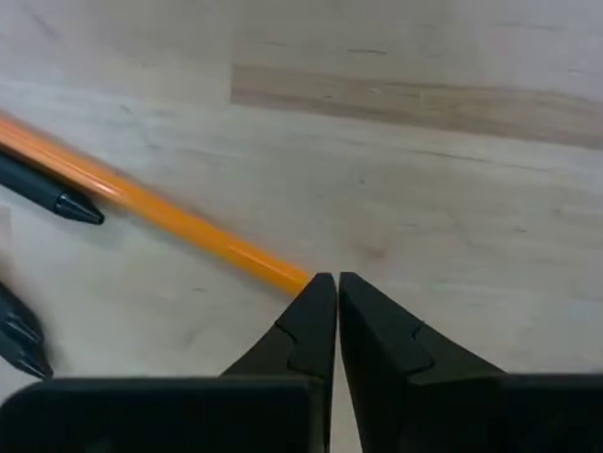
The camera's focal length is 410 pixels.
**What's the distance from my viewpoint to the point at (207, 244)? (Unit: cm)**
12.1

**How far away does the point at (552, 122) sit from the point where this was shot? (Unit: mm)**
94

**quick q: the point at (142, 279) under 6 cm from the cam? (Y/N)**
N

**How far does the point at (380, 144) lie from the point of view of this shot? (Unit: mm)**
105

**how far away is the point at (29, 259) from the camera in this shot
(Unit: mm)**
144

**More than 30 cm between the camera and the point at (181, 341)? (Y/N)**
N

